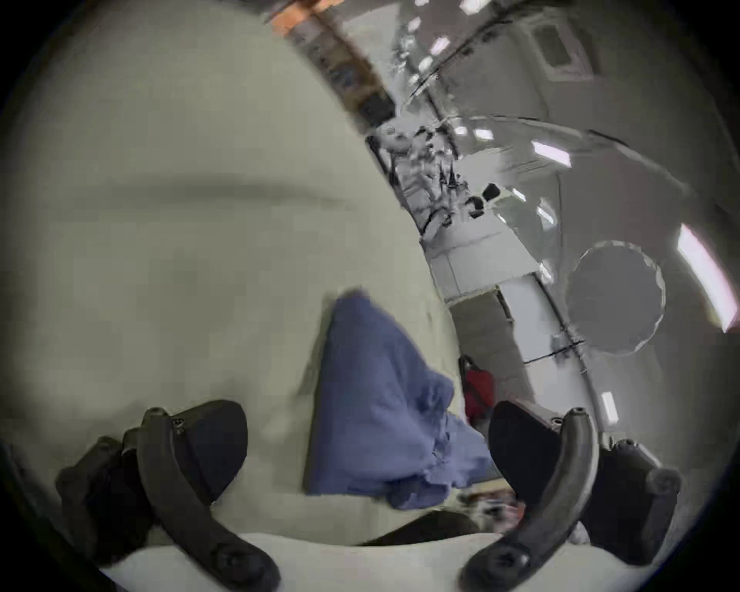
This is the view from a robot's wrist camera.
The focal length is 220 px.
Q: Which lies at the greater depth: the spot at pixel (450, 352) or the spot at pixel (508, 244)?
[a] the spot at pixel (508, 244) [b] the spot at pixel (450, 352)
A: a
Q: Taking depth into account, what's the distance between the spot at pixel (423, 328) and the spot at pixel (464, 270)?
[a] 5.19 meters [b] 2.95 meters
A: b
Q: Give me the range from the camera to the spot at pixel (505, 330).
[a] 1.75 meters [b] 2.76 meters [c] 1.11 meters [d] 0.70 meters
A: c
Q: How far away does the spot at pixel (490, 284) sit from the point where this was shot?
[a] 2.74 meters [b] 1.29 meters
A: a
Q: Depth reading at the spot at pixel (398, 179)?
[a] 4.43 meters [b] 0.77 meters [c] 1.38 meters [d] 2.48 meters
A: a
